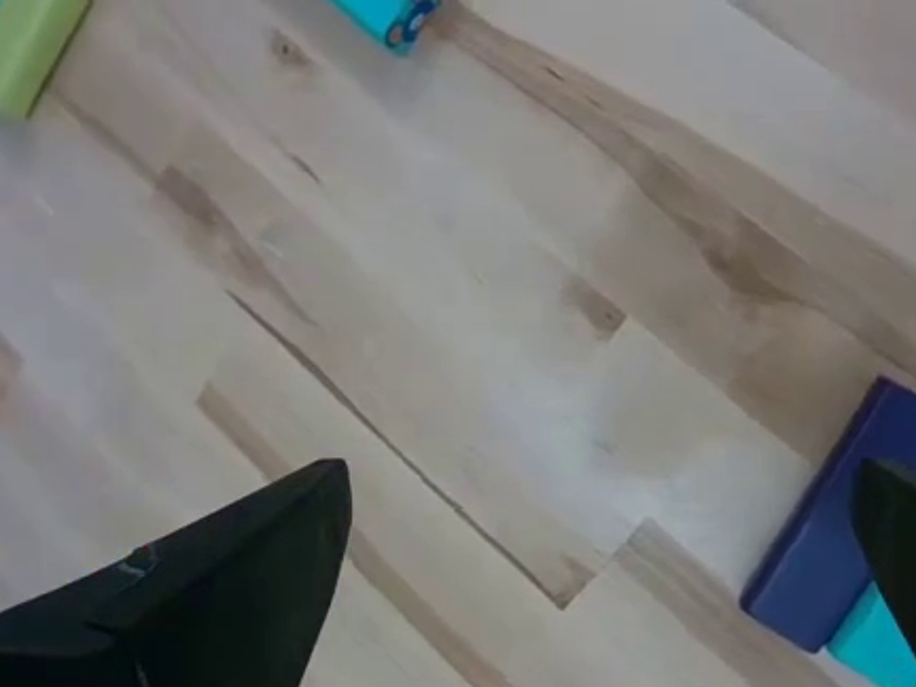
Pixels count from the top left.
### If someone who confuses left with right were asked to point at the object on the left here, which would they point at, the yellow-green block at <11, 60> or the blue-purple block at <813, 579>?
the blue-purple block

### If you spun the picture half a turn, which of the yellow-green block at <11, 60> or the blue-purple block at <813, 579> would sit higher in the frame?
the blue-purple block

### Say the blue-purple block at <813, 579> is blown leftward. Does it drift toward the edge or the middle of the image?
the middle

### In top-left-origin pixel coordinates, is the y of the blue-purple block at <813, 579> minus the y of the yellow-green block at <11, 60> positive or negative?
positive

